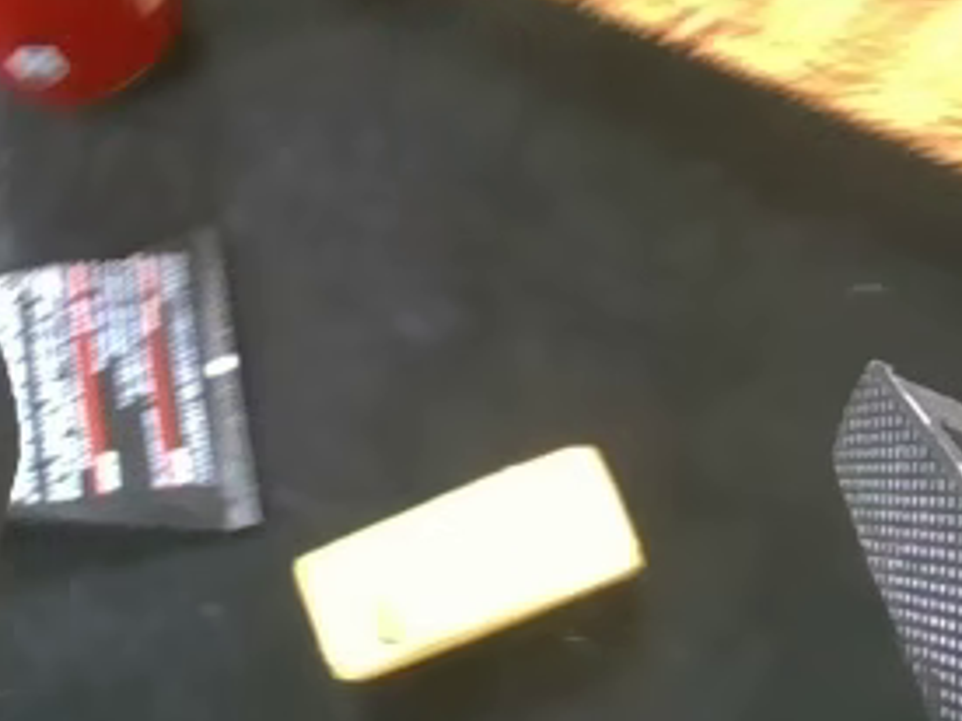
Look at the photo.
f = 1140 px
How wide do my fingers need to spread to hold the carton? Somewhere near 28 mm.
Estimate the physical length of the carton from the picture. around 66 mm
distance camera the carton I'd say 226 mm.
